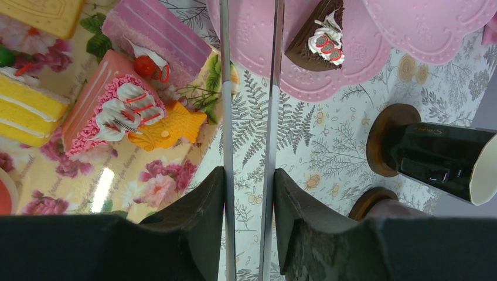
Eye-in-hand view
**Question:** Using screen coordinates where y increases downward, is the dy needed to move a cursor from the black mug to the yellow cake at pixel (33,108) positive or negative?
**Answer:** negative

**Question:** If you stood where the camera is, facing the same way, which way, left or right, would you turn your head to look straight at the black mug?
**Answer:** right

**Question:** To keep a tool well away from the yellow cake, on which side of the black mug should it wait, right or left in the image?
**Answer:** right

**Question:** If you swept your eyes up from the bottom edge of the picture, which of the black mug or the yellow cake would you come to first?
**Answer:** the black mug

**Question:** If a point cloud filter discards everything beyond a cutoff distance, which of the black mug or the yellow cake could survive while the other is cut?
**Answer:** the yellow cake

